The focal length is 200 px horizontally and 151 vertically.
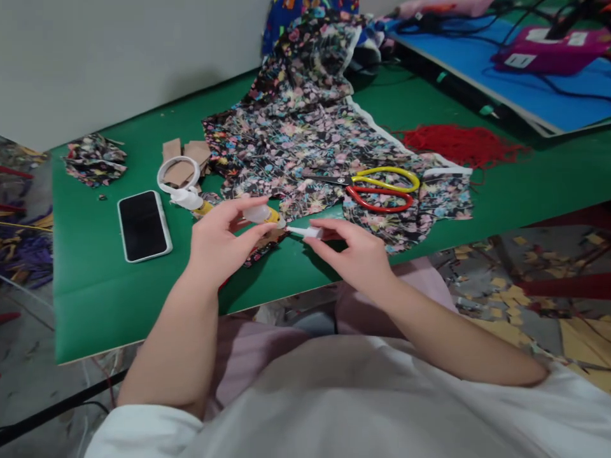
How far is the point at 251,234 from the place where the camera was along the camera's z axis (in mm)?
202

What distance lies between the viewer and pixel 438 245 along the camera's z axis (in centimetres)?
27.2

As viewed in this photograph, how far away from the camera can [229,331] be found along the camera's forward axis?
323 mm

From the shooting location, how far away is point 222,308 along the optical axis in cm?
25.9

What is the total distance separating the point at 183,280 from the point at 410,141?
39.7cm

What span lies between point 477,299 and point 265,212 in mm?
1114

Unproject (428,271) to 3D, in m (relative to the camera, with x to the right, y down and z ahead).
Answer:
(0.227, 0.105, 0.403)

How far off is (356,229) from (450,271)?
972 millimetres

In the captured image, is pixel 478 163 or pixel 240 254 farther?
pixel 478 163

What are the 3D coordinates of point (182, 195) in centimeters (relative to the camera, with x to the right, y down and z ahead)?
(-16.0, -5.7, 24.2)

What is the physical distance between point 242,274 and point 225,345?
159 millimetres

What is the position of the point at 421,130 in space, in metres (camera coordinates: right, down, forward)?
(0.175, -0.198, 0.329)

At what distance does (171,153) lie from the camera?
0.341 metres

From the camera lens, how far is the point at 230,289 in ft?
0.869

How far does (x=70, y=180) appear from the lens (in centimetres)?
35.3

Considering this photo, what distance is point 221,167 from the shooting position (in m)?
0.317

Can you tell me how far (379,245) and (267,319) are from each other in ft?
2.959

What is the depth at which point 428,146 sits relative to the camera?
1.039ft

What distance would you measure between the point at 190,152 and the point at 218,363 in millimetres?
448
